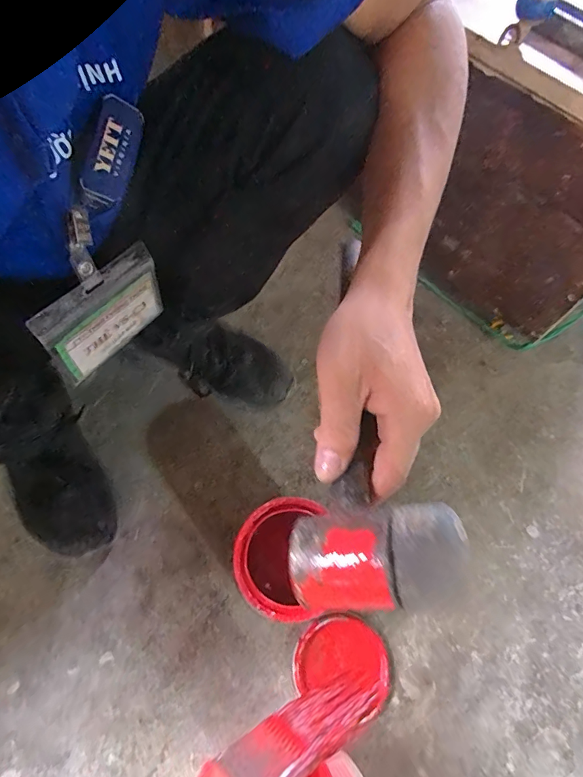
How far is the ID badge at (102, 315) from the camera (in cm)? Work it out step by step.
Opposite edges: (40, 344), (153, 262)
Physical size ≈ 10.6 cm
Apparent size = √((153 - 40)² + (344 - 262)²) = 140 px
Focal length ≈ 420 px
Distance from the camera = focal length × physical size / apparent size = 420 × 10.6 / 140 = 31.8 cm
